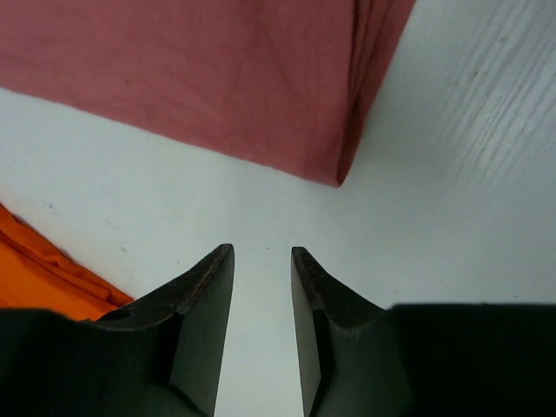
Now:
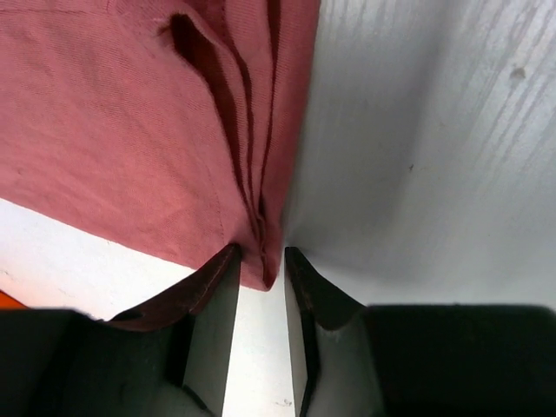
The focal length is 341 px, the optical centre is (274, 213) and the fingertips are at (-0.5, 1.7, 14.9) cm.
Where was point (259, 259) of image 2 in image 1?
[336, 160]
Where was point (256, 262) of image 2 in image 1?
[332, 163]
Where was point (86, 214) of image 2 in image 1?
[182, 123]
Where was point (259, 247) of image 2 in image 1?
[340, 147]
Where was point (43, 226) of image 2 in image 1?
[123, 144]
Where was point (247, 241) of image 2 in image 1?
[331, 141]
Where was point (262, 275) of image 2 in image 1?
[335, 174]
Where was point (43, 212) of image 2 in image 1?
[137, 124]
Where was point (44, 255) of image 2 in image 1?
[105, 181]
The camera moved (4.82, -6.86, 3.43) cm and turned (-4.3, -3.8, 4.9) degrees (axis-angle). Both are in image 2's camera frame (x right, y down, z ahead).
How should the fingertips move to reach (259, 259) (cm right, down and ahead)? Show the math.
Match in image 1: (336, 160)
Lens distortion: small
Without the rotation = (336, 160) rotated by (4.3, 3.8, -4.9) degrees = (355, 126)
Disparity in y = 126 - 259 = -133 px
Pixels from centre = 126 - 213 = -87 px
Depth = (focal length × move down - pixels from centre × move ahead) / disparity = (341 × (-6.86) - (-87) × 3.43) / (-133) = (-2339.26 - (-298.41)) / (-133) = -2040.85 / (-133) = 15.3 cm
Right of the camera = (x - centre x) × depth / focal length = (259 - 274) × 15.3 / 341 = -0.7 cm
Down from the camera = (y - centre y) × depth / focal length = (259 - 213) × 15.3 / 341 = 2.1 cm
From the fingertips = (right, down, depth) - fingertips = (-0.7, 2.1, 15.3) - (-0.5, 1.7, 14.9) = (-0.2, 0.4, 0.4) cm
Would the fingertips close on that exact spot? yes
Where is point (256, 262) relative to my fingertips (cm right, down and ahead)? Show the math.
Match in image 1: (332, 163)
Lens distortion: small
Without the rotation = (332, 163) rotated by (4.3, 3.8, -4.9) degrees = (351, 130)
Disparity in y = 130 - 262 = -132 px
Pixels from centre = 130 - 213 = -83 px
Depth = (focal length × move down - pixels from centre × move ahead) / disparity = (341 × (-6.86) - (-83) × 3.43) / (-132) = (-2339.26 - (-284.69)) / (-132) = -2054.57 / (-132) = 15.6 cm
Right of the camera = (x - centre x) × depth / focal length = (256 - 274) × 15.6 / 341 = -0.8 cm
Down from the camera = (y - centre y) × depth / focal length = (262 - 213) × 15.6 / 341 = 2.2 cm
From the fingertips = (right, down, depth) - fingertips = (-0.8, 2.2, 15.6) - (-0.5, 1.7, 14.9) = (-0.3, 0.5, 0.7) cm
Would the fingertips close on that exact spot? yes
